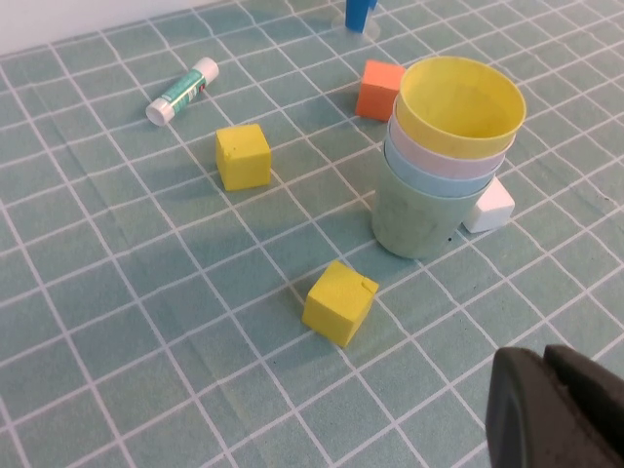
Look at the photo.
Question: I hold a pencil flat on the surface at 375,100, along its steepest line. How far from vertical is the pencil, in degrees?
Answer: 2

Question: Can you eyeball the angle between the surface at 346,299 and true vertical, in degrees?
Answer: 90

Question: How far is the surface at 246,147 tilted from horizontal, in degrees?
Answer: 3

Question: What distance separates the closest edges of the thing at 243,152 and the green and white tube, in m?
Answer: 0.059

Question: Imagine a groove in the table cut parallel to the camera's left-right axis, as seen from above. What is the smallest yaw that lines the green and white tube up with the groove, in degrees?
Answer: 60

